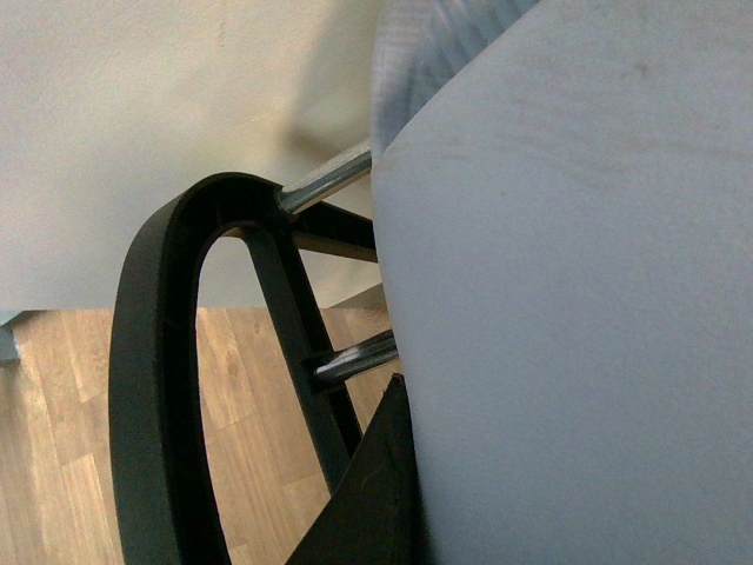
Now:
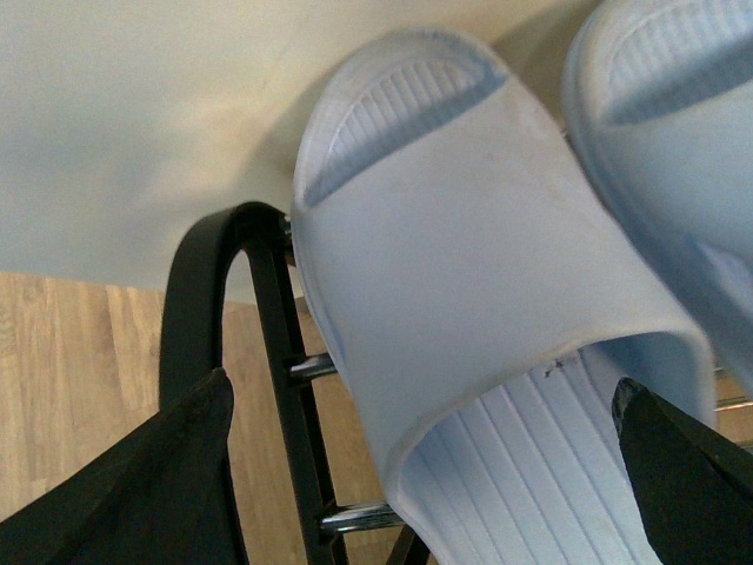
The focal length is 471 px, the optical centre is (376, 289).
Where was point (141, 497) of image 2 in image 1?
on the gripper
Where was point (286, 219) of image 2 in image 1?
[282, 194]
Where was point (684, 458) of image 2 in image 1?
on the gripper
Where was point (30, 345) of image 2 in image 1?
hidden
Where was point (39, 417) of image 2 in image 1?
hidden
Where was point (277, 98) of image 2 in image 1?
[252, 58]
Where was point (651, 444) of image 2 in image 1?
on the gripper
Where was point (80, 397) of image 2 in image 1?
hidden
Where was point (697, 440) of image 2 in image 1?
on the gripper
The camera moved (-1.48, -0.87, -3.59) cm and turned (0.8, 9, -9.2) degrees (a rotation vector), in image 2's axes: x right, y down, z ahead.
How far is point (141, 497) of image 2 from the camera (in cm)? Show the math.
Match in image 1: it moves with the camera, so can't triangulate
Depth ~ 7.2 cm
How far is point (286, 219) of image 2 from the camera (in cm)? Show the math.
Match in image 1: (282, 194)
Lens distortion: small
Without the rotation = (282, 194) rotated by (-0.8, -9, 9.2) degrees = (220, 176)
Parallax in x = 220 - 286 = -66 px
Pixels from centre = 220 - 376 = -156 px
Depth = (focal length * move right - pixels from centre * move ahead) / parallax = (471 * (-1.48) - (-156) * (-3.59)) / (-66) = (-697.08 - 560.04) / (-66) = -1257.12 / (-66) = 19.0 cm
